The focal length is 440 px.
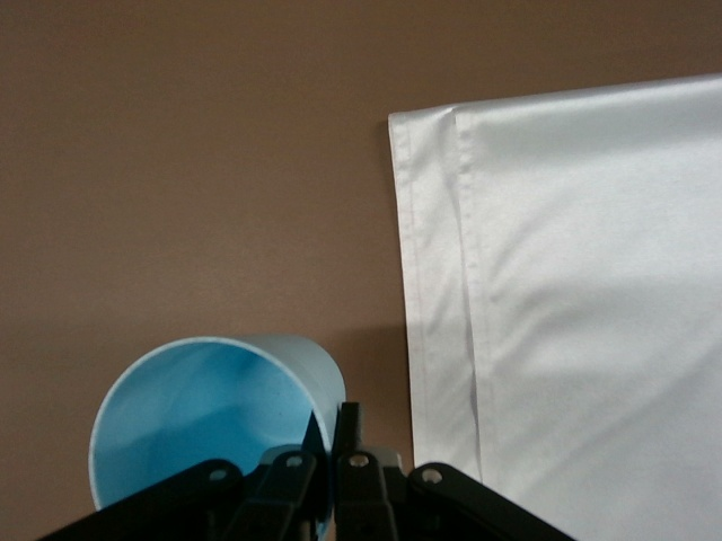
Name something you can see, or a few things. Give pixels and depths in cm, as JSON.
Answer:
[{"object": "blue cup", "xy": [202, 434], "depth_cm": 18.6}]

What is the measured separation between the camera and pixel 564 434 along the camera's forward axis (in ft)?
0.929

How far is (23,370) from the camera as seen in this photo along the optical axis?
0.309m

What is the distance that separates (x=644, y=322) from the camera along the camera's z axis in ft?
0.930

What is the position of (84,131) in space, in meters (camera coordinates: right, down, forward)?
(-0.205, -0.105, 0.317)

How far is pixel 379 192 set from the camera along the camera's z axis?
0.987 feet

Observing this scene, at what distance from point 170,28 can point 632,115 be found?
32.9cm

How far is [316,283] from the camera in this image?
30.0 cm

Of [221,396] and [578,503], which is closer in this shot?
[221,396]

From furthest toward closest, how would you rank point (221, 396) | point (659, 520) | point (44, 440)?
point (44, 440), point (659, 520), point (221, 396)

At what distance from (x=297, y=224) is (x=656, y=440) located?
0.902 feet

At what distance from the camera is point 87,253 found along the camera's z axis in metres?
0.312

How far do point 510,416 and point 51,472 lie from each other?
0.319 m

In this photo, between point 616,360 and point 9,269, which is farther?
point 9,269

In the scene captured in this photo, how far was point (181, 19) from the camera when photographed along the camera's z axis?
0.317 m

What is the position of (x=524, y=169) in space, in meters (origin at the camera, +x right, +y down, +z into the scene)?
(0.107, -0.071, 0.292)

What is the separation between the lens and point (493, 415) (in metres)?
0.286

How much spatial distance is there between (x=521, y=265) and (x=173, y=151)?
25.6cm
